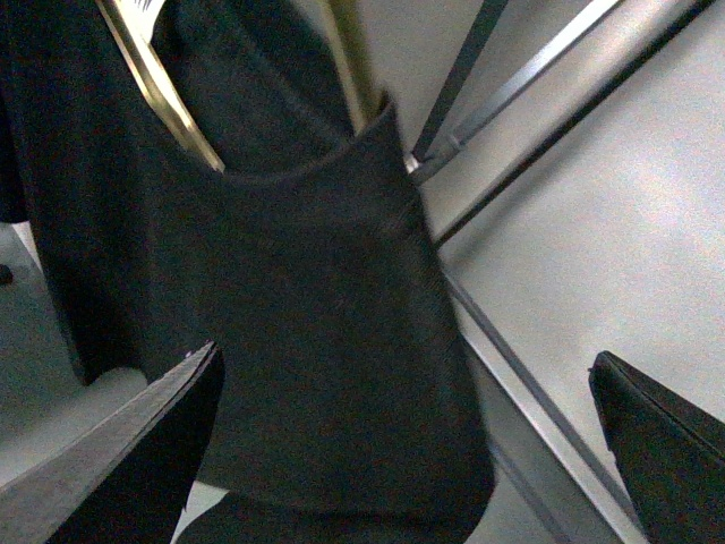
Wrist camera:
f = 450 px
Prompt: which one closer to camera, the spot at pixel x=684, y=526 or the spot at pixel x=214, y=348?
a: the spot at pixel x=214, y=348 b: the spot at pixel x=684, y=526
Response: b

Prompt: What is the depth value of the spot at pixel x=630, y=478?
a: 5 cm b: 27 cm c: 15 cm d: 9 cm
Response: d

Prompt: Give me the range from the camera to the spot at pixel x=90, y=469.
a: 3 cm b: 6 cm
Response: b

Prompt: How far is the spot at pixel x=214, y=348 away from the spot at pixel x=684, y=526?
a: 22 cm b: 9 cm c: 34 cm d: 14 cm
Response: b

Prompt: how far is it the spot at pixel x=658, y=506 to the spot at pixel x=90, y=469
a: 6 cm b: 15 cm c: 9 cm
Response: c

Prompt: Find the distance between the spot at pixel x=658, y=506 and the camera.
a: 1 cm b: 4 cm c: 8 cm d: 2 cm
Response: c

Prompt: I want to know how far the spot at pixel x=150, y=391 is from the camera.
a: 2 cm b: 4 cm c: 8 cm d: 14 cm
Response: c

